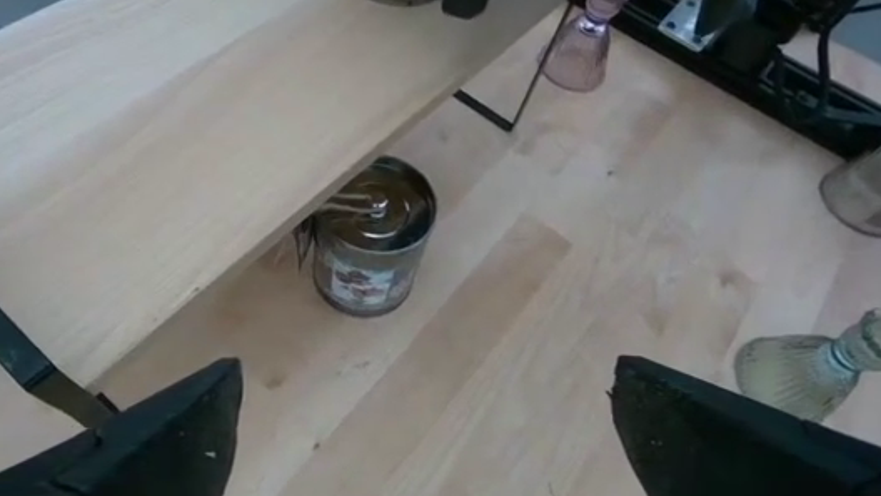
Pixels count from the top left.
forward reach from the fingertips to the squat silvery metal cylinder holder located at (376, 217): 8.9in
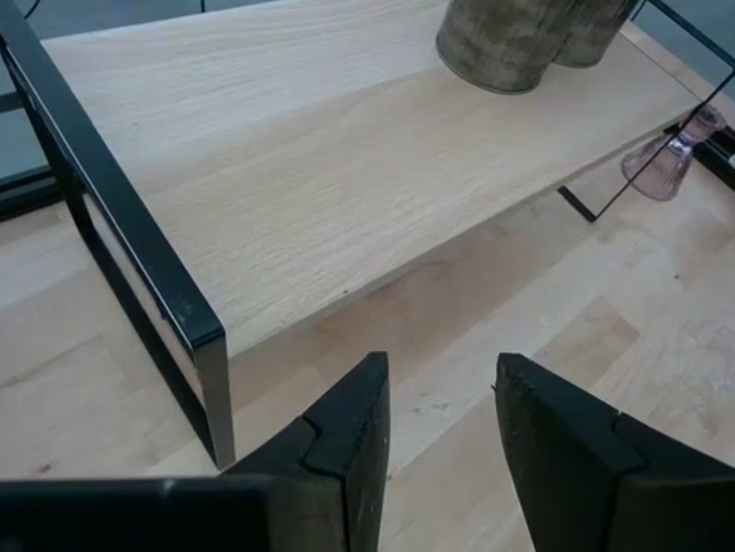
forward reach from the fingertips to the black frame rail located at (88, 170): 3.2in
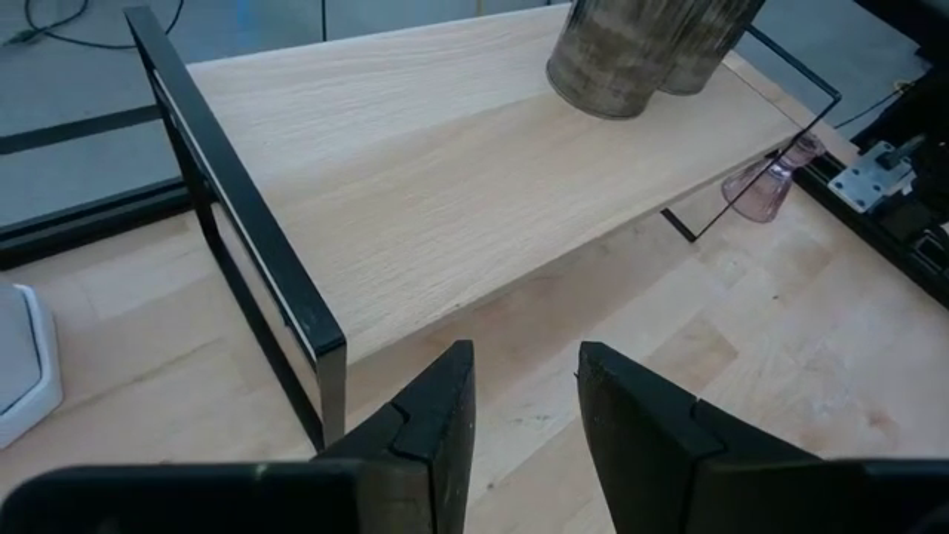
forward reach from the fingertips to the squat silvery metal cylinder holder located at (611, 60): 8.7in
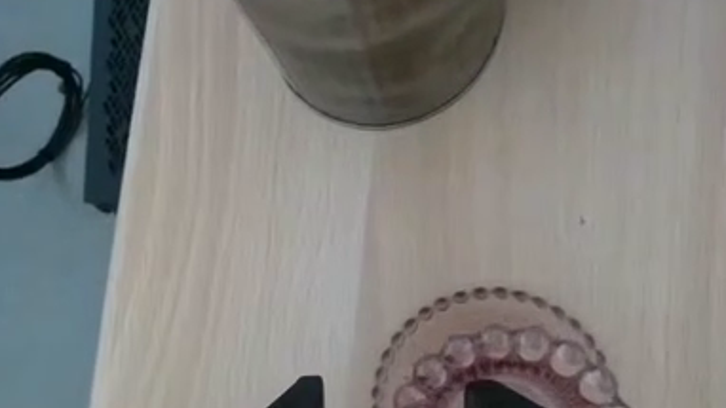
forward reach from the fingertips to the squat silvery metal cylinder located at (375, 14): 1.8in
